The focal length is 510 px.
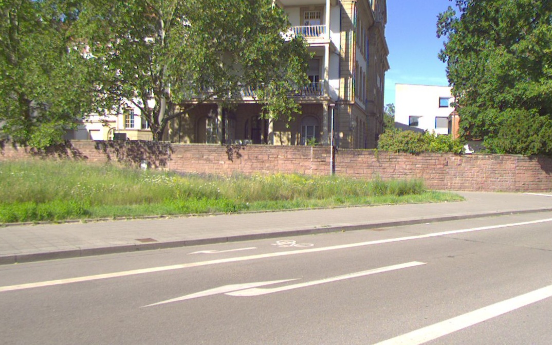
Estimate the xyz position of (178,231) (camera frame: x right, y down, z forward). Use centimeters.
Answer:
(-203, 118, 1070)

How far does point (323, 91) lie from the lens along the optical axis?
42.7 metres

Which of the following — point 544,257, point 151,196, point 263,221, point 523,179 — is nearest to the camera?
point 544,257

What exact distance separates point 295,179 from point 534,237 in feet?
32.3

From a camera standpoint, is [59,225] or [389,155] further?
[389,155]

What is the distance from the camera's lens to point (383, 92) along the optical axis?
2587 inches

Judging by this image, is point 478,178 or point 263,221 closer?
point 263,221

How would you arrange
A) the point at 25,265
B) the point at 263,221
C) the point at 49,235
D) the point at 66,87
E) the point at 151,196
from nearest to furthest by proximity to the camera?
the point at 25,265 < the point at 49,235 < the point at 263,221 < the point at 151,196 < the point at 66,87

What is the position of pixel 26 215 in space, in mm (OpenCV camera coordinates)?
(-5332, 878, 10990)

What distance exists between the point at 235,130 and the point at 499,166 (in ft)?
71.9

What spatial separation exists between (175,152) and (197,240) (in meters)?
22.8

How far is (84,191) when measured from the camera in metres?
13.6

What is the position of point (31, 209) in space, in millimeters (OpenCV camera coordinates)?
(-5242, 765, 10988)

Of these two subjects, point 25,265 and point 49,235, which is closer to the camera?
point 25,265

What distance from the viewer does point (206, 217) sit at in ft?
42.9

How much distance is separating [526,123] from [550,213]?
595 inches

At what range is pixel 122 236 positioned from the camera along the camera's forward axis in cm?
981

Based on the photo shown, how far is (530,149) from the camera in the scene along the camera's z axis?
3175 centimetres

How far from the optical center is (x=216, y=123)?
140 ft

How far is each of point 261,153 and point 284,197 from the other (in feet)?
42.7

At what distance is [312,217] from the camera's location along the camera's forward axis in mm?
14010

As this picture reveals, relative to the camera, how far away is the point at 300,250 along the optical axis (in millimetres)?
9589

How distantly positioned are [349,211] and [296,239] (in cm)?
520
